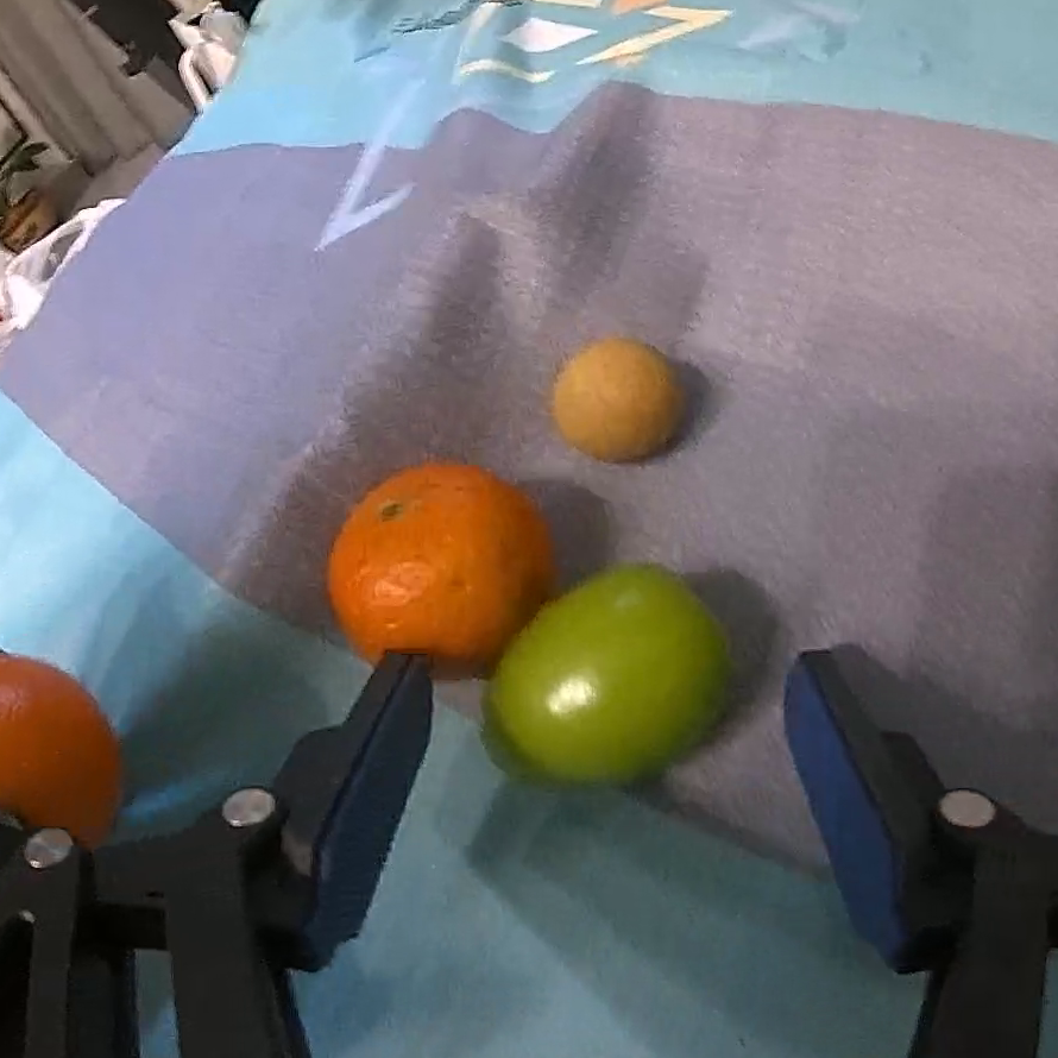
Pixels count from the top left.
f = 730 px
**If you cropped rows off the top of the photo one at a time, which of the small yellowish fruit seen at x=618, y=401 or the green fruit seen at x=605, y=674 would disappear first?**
the small yellowish fruit

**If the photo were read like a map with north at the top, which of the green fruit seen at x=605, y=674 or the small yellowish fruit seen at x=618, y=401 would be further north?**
the small yellowish fruit

